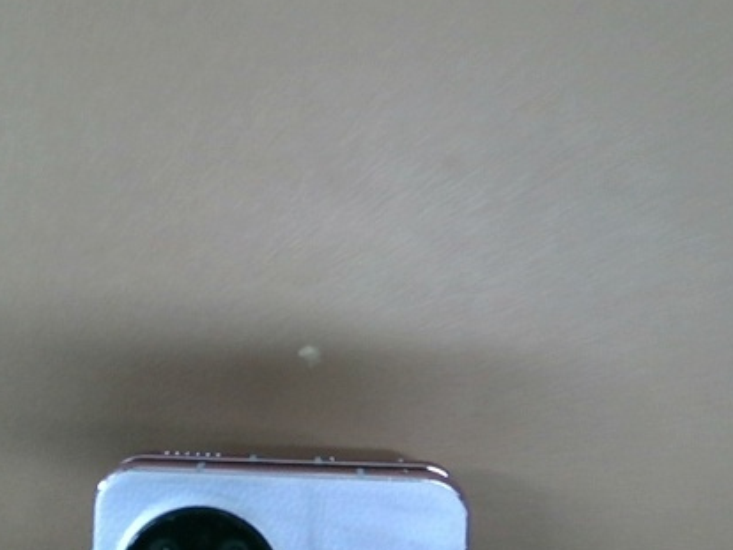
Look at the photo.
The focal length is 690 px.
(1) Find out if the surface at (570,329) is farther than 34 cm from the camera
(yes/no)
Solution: no
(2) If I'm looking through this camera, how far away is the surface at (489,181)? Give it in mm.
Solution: 167 mm
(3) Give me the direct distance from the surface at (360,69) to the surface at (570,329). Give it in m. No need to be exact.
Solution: 0.08 m
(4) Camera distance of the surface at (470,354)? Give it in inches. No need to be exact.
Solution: 6 in
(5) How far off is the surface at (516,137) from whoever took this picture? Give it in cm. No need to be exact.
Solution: 17 cm
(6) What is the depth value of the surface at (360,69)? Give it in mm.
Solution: 166 mm
